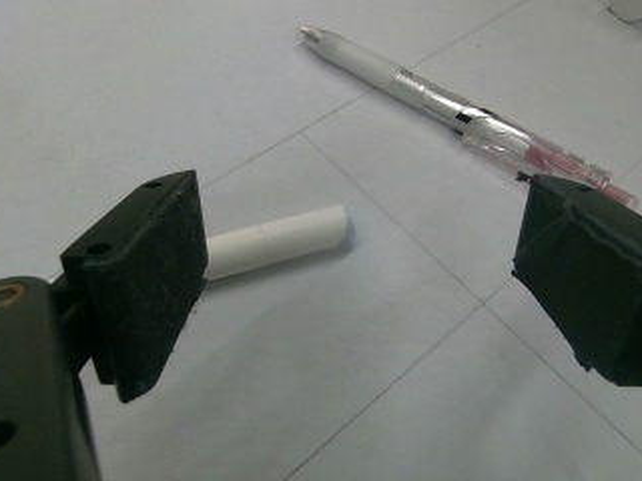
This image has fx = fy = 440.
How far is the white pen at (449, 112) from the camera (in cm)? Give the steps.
Physical size ≈ 14.6 cm
Endpoints: (304, 37), (630, 206)
Size in pixels = sqrt((630 - 304)^2 + (206 - 37)^2) = 367 px
Depth = focal length * physical size / size in pixels = 440 * 14.6 / 367 = 17.5 cm
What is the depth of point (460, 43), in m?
0.196
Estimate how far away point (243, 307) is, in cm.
13.3
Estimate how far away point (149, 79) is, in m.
0.186
